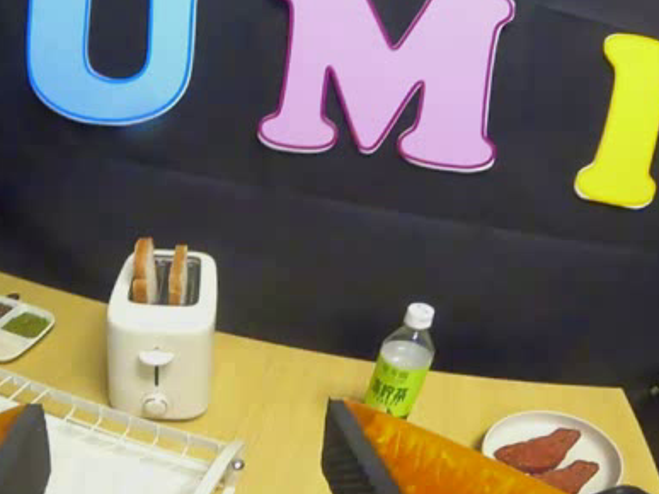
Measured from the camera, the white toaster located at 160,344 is 0.566 m away.
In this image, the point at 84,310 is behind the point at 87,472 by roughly 0.299 m.
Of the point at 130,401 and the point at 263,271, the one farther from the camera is the point at 263,271.
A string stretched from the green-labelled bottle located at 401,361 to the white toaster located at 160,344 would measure 0.258 m.
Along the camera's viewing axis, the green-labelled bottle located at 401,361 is 0.594 m out.
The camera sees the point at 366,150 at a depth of 0.792 m.
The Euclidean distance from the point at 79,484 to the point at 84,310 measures 0.383 m.
